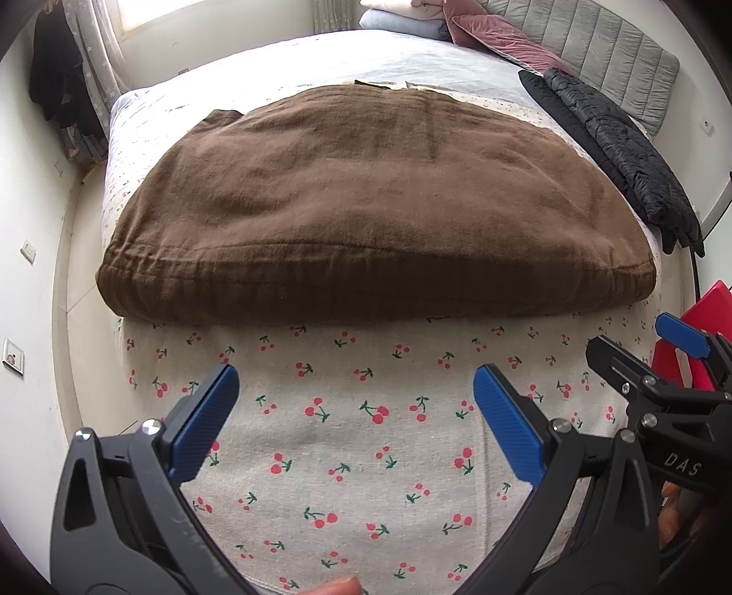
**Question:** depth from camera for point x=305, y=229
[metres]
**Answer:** 0.154m

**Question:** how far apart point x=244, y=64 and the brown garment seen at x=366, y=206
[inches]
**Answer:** 43.7in

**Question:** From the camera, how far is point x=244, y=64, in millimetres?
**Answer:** 748mm

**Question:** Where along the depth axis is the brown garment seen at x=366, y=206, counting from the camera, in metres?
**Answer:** 0.164m

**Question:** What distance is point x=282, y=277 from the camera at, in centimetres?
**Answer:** 15.0cm

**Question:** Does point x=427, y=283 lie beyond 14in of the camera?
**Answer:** no

